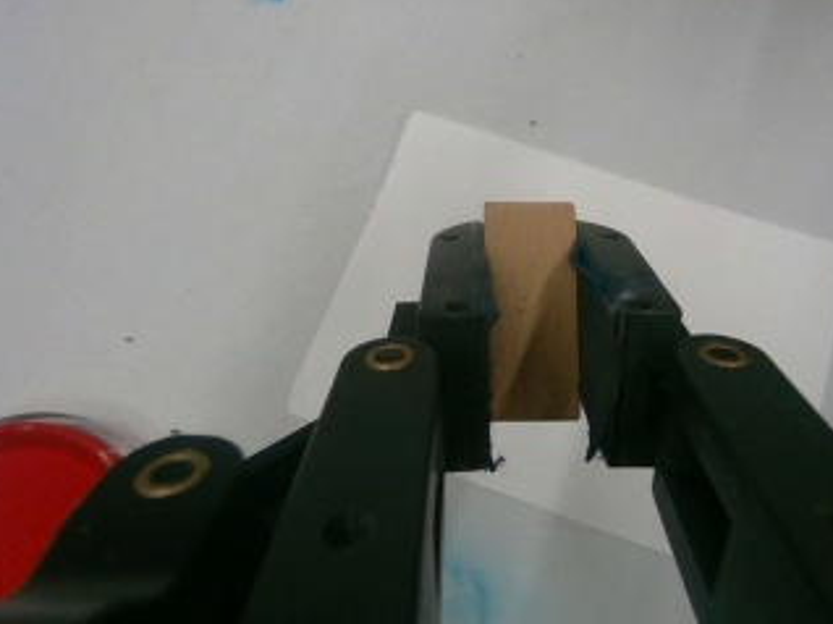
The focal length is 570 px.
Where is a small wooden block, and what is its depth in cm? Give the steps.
Location: (533, 310)
Edges: (529, 202), (535, 419)
Apparent span = √((535 − 529)² + (419 − 202)²) = 217 px
Actual span ≈ 3.9 cm
Depth = focal length × actual span / apparent span = 570 × 3.9 / 217 = 10.2 cm
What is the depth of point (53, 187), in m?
0.189
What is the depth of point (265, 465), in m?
0.070
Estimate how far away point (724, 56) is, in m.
0.194
